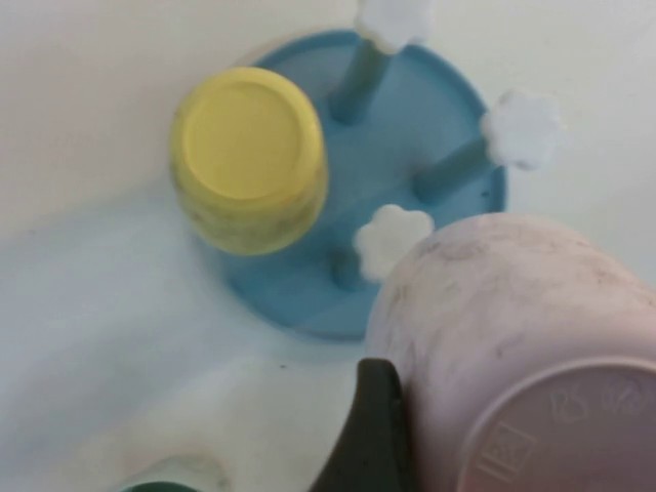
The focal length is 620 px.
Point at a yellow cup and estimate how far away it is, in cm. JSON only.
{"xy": [248, 155], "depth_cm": 22.2}
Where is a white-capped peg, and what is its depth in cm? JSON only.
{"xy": [394, 238], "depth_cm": 23.0}
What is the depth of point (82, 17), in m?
0.386
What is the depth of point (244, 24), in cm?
39.1
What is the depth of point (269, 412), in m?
0.373
